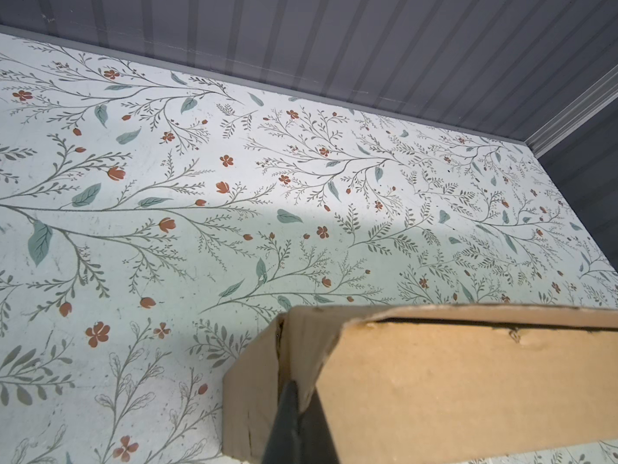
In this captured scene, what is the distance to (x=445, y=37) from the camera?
49.0 cm

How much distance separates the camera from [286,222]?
0.34 metres

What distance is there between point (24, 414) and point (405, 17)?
1.959ft

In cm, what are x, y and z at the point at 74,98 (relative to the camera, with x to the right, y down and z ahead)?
(-26.1, -13.8, 31.4)

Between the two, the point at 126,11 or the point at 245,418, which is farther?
the point at 126,11

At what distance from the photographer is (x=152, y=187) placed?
0.979ft

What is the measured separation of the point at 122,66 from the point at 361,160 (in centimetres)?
34.4

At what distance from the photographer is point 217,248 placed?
29.3 cm

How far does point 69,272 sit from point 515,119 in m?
0.86

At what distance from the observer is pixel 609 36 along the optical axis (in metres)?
0.55

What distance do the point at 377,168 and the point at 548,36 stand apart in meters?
0.40

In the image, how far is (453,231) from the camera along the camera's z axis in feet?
1.47

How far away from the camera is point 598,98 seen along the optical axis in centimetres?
65.4

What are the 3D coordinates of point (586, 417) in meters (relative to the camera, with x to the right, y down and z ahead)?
(0.131, 0.082, 0.144)

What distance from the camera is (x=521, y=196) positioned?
1.899 feet

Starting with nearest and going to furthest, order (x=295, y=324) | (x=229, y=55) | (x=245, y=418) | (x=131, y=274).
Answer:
(x=295, y=324) < (x=245, y=418) < (x=131, y=274) < (x=229, y=55)

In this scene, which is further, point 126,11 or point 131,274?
point 126,11

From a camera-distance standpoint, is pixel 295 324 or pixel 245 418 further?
pixel 245 418

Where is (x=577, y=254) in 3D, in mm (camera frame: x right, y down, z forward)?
(485, 38, 546)

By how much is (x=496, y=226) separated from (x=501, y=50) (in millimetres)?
298

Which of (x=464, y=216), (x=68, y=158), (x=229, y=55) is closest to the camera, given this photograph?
(x=68, y=158)

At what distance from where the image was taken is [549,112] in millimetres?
695

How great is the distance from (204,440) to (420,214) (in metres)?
0.37
